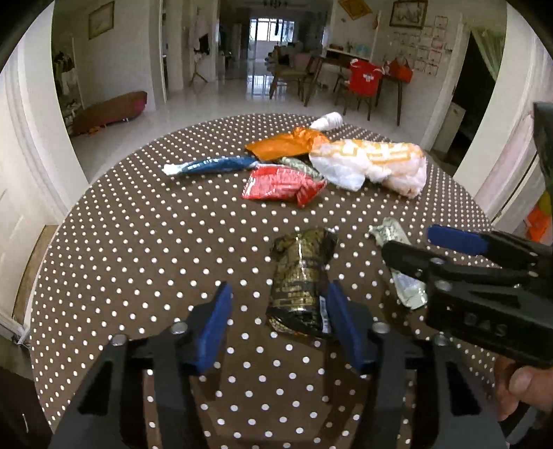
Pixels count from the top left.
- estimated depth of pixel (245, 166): 20.6 centimetres
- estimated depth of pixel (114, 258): 13.6 centimetres
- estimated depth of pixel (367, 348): 6.3 centimetres
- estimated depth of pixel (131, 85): 201.7 centimetres
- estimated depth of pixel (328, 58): 216.1 centimetres
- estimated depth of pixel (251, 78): 360.1 centimetres
